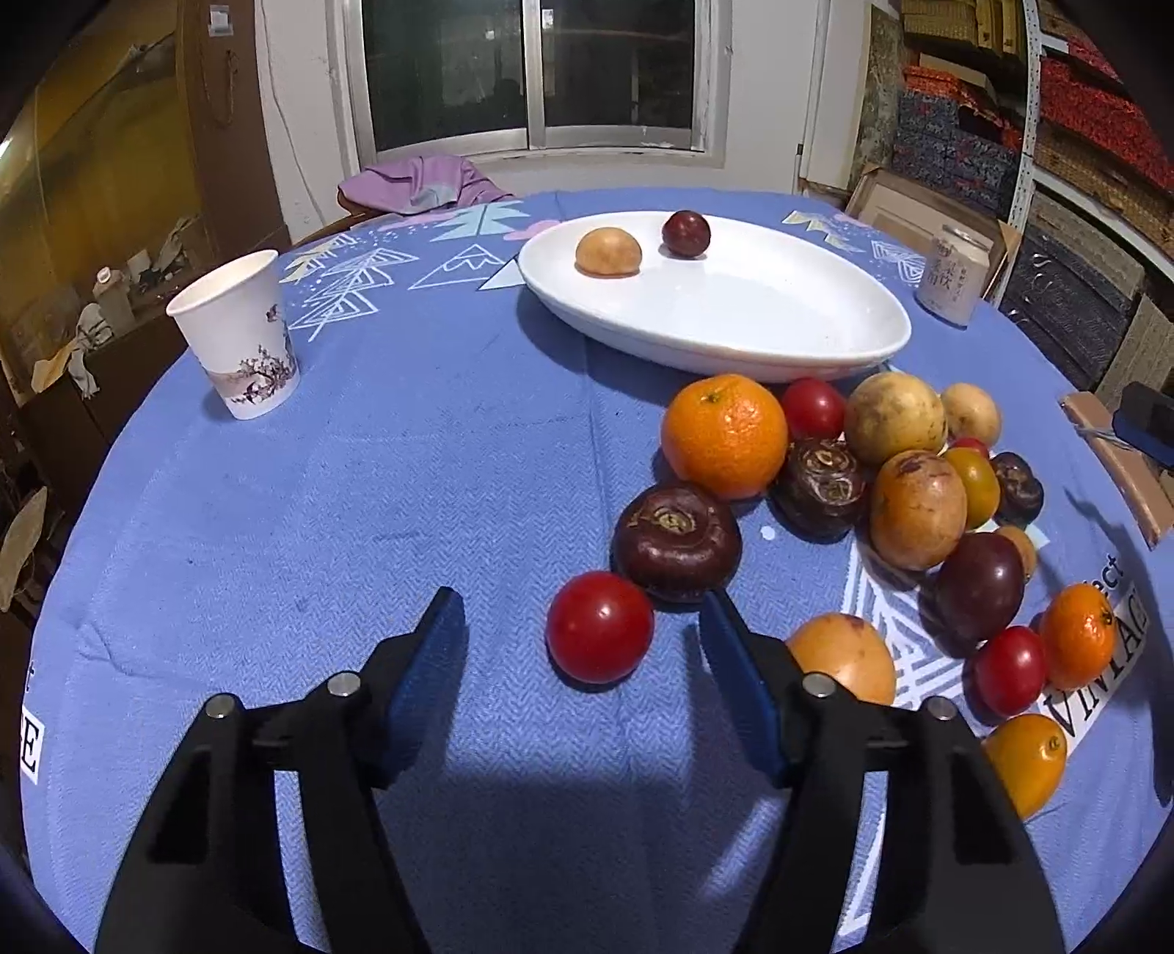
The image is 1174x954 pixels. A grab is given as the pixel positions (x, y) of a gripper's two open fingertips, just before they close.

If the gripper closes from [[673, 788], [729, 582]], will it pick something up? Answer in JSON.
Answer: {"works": false, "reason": "misses"}

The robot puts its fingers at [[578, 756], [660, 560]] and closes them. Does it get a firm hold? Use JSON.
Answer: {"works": true}

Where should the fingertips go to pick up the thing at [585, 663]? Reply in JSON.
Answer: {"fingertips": [[511, 634], [688, 644]]}

